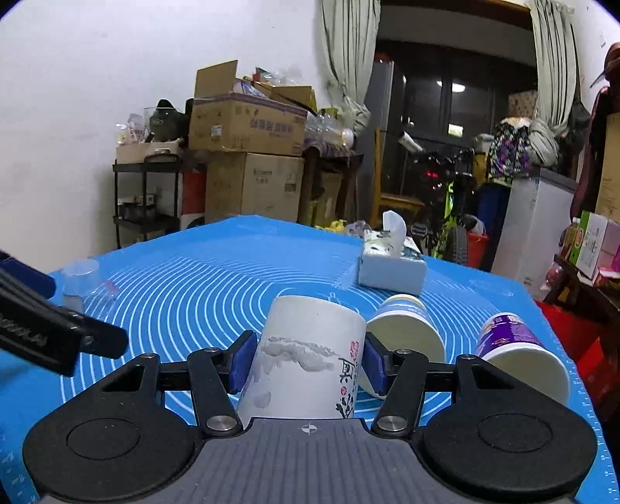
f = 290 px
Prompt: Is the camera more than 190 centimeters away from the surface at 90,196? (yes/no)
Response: No.

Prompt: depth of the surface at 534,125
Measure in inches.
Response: 49.7 inches.

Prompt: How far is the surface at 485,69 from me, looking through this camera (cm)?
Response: 211.5 centimeters.

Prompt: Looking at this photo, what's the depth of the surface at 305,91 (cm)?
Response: 120.2 centimeters.

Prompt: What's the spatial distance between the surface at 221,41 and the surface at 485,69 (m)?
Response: 2.713 meters.

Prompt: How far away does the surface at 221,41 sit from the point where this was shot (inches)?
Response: 49.1 inches.

